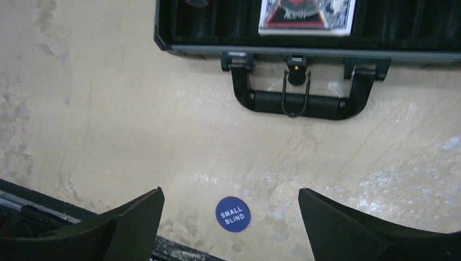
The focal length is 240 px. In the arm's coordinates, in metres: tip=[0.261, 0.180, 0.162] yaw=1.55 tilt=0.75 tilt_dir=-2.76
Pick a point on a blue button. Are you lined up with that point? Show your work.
Blue button: pixel (232, 211)
Spot straight below the gripper: (274, 156)
Gap right in the picture ~ -0.053 m
Gap up in the picture ~ -0.075 m
Picture right, in the arm's axes = (cos(yaw), sin(yaw)) = (cos(1.55), sin(1.55)) = (0.021, 1.000)
Picture up, in the arm's axes = (-sin(yaw), cos(yaw)) = (-1.000, 0.021)
Move = gap right * picture right + gap up * picture up = -0.053 * (0.021, 1.000) + (-0.075) * (-1.000, 0.021) = (0.074, -0.055) m
Target = tip + move = (0.261, 0.180) + (0.074, -0.055) = (0.335, 0.125) m
Distance to move = sqrt(0.074**2 + (-0.055)**2) = 0.092 m
Lined up (within 0.02 m)? 0.092 >= 0.02, so no
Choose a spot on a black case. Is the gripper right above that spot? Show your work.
Black case: pixel (405, 30)
Spot straight below the gripper: (274, 156)
Gap right in the picture ~ 0.125 m
Gap up in the picture ~ 0.126 m
Picture right, in the arm's axes = (cos(yaw), sin(yaw)) = (cos(1.55), sin(1.55)) = (0.021, 1.000)
Picture up, in the arm's axes = (-sin(yaw), cos(yaw)) = (-1.000, 0.021)
Move = gap right * picture right + gap up * picture up = 0.125 * (0.021, 1.000) + 0.126 * (-1.000, 0.021) = (-0.123, 0.128) m
Target = tip + move = (0.261, 0.180) + (-0.123, 0.128) = (0.138, 0.308) m
Distance to move = sqrt((-0.123)**2 + 0.128**2) = 0.178 m
Lined up (within 0.02 m)? 0.178 >= 0.02, so no
